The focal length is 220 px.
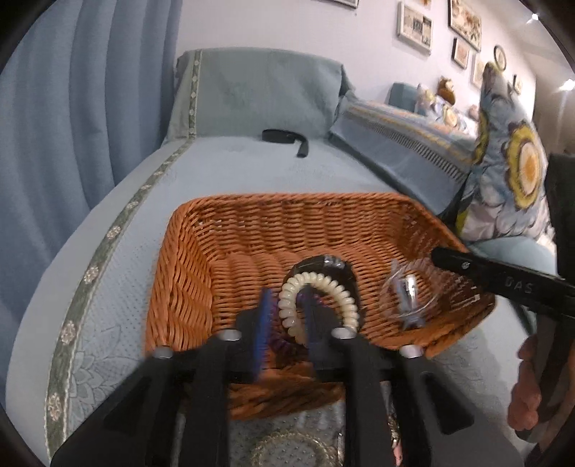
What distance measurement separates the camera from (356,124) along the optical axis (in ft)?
2.533

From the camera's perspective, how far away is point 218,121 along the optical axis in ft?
2.709

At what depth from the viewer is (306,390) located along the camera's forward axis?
85 millimetres

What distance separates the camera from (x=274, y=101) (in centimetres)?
83.8

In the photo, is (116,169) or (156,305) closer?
(156,305)

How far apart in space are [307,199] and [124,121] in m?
0.639

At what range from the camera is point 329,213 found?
0.243 meters

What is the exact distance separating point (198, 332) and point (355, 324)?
0.105 m

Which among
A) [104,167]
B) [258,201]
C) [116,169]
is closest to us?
[258,201]

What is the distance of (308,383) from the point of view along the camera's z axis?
8.8cm

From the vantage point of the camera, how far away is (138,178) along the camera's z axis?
43.3 cm

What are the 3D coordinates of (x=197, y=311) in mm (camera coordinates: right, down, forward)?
(-65, 54, 146)

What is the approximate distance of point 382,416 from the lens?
40 mm

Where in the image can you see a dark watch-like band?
(323, 266)

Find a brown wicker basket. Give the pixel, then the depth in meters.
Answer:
(223, 251), 0.224 meters

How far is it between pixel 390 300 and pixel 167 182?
0.443m

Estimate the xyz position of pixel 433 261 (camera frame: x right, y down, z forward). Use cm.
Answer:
(12.5, 2.1, 15.9)

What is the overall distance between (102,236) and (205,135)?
744 mm

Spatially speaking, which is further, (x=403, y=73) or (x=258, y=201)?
(x=403, y=73)

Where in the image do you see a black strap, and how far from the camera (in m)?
(283, 138), 0.806 m

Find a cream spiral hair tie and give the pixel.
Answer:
(316, 283)

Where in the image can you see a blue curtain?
(72, 125)
